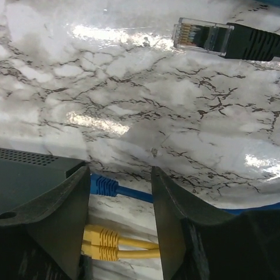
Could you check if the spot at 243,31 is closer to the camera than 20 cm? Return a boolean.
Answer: true
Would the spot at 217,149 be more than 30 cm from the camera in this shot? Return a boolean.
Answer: false
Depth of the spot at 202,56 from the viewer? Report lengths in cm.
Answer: Estimated at 13.6 cm.
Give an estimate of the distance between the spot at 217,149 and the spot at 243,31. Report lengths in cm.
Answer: Roughly 7.7 cm in a straight line.
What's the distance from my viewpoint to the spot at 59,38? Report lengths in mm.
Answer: Somewhere near 159 mm.
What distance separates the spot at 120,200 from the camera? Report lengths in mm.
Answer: I'd estimate 187 mm.
